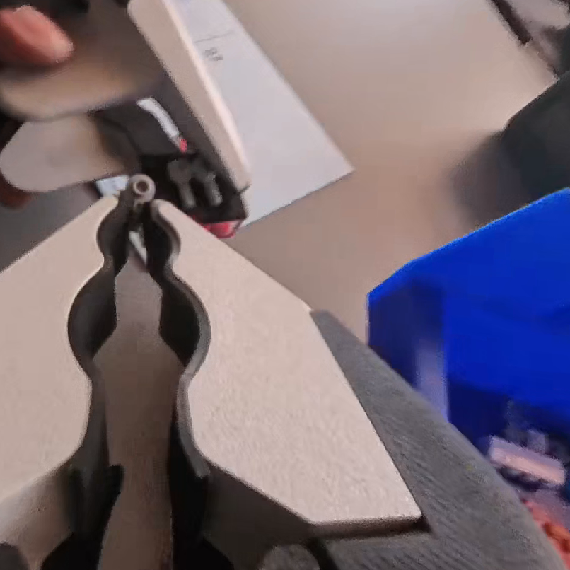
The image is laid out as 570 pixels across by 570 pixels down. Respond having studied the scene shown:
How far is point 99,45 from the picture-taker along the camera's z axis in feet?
0.530

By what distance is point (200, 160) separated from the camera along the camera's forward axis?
17.4 centimetres

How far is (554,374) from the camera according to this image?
0.265 metres

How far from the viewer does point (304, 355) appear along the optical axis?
92 millimetres

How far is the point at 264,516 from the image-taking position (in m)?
0.069

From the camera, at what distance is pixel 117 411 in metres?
0.198

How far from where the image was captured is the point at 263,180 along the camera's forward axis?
27.1cm

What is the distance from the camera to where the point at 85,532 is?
0.176 metres

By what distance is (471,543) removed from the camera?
0.072 meters
